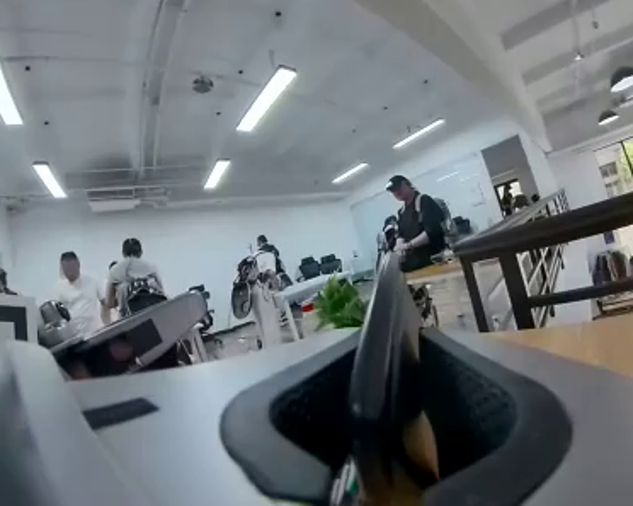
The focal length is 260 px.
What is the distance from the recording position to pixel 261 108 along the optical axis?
2812mm

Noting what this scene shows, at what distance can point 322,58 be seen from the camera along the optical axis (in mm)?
3168

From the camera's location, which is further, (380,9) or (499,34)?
(499,34)

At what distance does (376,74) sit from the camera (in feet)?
11.855

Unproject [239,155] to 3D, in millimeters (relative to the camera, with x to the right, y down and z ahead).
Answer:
(-1908, -2205, 5974)

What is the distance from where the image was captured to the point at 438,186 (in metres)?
5.620

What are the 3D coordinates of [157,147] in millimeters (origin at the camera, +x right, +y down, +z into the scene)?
(-3192, -1869, 4677)

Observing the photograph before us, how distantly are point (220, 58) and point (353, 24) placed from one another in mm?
1811

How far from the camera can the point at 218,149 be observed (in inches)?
215.01

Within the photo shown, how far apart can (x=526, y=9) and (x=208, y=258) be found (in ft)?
25.581

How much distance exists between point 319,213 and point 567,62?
23.535ft

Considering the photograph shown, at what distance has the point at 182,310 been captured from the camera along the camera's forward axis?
21.4 cm

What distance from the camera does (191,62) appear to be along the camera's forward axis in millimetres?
2830

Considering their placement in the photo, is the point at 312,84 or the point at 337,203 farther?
the point at 337,203

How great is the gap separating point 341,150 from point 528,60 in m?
5.193

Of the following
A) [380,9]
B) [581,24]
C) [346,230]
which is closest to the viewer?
[380,9]

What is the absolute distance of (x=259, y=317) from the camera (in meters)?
3.770

